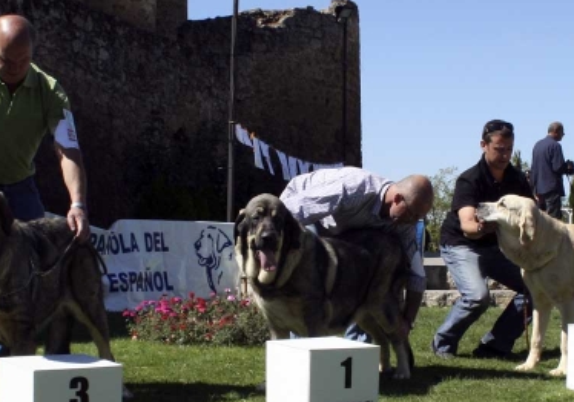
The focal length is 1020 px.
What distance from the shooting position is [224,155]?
72.0 ft

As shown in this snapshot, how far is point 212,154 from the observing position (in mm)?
21186

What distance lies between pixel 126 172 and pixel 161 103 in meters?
1.93

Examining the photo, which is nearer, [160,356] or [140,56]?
[160,356]

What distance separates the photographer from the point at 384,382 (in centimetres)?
636

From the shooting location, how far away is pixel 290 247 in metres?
5.68

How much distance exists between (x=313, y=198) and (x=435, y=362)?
1804 mm

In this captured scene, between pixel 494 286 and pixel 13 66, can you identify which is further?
pixel 494 286

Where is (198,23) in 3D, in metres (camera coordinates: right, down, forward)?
(-2.24, -4.50, 25.94)

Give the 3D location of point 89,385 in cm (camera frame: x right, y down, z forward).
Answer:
(-83, 78, 431)

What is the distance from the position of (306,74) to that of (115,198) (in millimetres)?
10842

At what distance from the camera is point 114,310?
38.3 feet

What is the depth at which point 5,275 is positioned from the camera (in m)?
4.79

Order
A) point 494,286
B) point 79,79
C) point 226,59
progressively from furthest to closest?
point 226,59
point 79,79
point 494,286

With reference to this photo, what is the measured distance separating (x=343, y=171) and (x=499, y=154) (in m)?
1.48

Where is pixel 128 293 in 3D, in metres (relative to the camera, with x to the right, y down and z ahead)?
(-1.86, 1.09, 11.91)

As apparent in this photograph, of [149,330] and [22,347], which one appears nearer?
[22,347]

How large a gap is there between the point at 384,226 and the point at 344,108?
2340 centimetres

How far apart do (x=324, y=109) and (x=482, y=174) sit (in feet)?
70.8

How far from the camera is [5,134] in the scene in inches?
216

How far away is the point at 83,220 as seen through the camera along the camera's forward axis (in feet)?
17.4

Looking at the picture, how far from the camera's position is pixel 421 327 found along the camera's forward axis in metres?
9.69

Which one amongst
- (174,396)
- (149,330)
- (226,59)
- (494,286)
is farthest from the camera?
(226,59)
